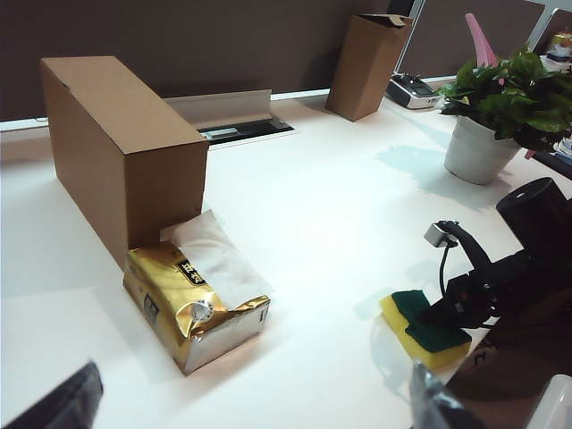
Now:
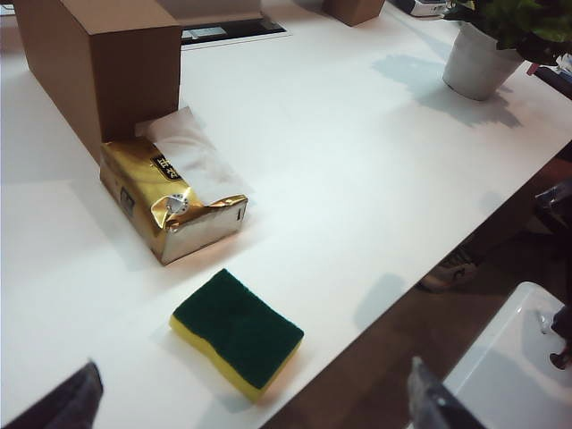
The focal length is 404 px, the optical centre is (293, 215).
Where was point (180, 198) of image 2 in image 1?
[205, 304]
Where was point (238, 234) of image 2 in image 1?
[259, 335]
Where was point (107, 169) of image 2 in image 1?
[132, 275]
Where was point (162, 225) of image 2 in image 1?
[187, 334]
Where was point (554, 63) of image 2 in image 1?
[551, 149]
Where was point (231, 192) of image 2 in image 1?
[254, 294]
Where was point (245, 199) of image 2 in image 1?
[267, 300]
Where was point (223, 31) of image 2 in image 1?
[236, 131]
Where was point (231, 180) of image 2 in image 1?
[252, 281]
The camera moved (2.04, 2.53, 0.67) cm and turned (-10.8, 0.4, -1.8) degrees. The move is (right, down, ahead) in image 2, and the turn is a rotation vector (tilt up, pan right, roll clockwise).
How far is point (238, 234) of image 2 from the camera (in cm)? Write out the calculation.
In image 1: (259, 335)
Lens distortion: small
Without the rotation = (259, 335) rotated by (10.8, -0.4, 1.8) degrees = (255, 255)
Parallax in y = 255 - 234 = 21 px
Pixels from centre = 255 - 215 = 40 px
Depth = (focal length * move down - pixels from centre * move ahead) / parallax = (404 * 2.53 - 40 * 0.67) / 21 = (1022.12 - 26.8) / 21 = 995.32 / 21 = 47.4 cm
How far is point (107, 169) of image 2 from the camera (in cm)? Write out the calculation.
In image 1: (132, 275)
Lens distortion: small
Without the rotation = (132, 275) rotated by (10.8, -0.4, 1.8) degrees = (130, 193)
Parallax in y = 193 - 169 = 24 px
Pixels from centre = 193 - 215 = -22 px
Depth = (focal length * move down - pixels from centre * move ahead) / parallax = (404 * 2.53 - (-22) * 0.67) / 24 = (1022.12 - (-14.74)) / 24 = 1036.86 / 24 = 43.2 cm
